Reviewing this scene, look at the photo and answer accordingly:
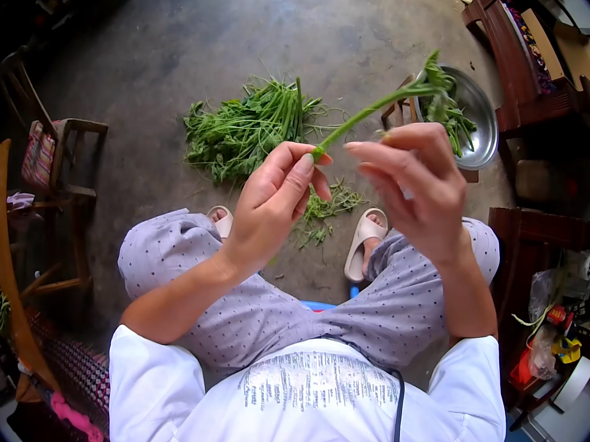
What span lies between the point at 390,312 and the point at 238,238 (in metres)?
0.31

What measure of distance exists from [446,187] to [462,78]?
1.742 feet

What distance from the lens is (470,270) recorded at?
191mm

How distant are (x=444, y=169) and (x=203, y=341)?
39.6 centimetres

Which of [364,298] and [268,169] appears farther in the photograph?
[364,298]

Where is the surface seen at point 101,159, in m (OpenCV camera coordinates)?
(-0.850, -0.269, 0.761)

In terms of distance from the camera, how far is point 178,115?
0.75m

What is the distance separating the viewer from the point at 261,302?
462mm

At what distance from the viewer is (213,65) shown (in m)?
0.72

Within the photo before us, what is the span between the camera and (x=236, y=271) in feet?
0.65

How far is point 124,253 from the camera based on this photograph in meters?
0.28

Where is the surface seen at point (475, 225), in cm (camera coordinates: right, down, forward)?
(27.9, 0.8, 29.1)

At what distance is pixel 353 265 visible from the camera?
2.438 ft

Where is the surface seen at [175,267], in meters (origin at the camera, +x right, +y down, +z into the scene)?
(-0.168, 0.066, 0.301)

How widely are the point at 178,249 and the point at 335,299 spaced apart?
0.65m

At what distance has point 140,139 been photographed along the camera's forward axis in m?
0.76

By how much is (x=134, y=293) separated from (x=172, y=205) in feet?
1.90

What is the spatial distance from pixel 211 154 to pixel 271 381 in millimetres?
701

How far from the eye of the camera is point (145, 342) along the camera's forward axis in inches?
8.72
